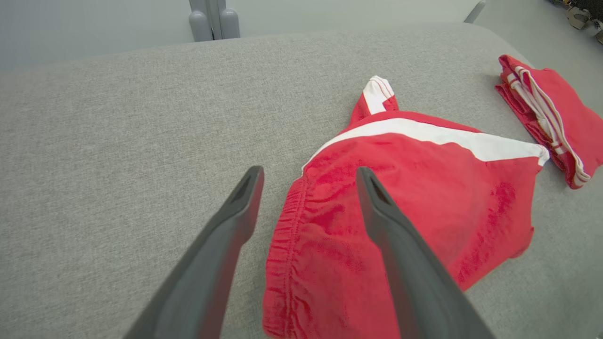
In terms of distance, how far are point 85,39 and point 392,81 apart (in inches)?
23.93

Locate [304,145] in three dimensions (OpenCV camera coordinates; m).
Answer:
(0.002, -0.016, 0.224)

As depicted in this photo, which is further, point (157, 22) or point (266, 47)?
point (157, 22)

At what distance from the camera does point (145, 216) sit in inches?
6.75

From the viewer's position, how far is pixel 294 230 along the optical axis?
0.473 ft

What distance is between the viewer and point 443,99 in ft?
0.966

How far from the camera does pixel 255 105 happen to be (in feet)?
0.782

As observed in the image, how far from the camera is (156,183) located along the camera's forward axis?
0.604 feet

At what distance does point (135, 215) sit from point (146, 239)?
21 millimetres

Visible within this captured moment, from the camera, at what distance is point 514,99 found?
31.5cm

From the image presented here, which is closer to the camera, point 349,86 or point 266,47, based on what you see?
point 349,86

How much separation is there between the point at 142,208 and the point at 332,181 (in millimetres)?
147

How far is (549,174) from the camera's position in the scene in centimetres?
27.5

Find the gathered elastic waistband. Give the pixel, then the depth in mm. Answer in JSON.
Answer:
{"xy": [287, 235], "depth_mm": 144}

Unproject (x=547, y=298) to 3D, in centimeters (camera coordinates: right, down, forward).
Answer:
(23.9, 13.4, 20.7)

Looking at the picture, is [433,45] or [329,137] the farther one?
[433,45]

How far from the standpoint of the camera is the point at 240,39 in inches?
12.20

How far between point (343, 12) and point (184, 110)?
60.5 centimetres
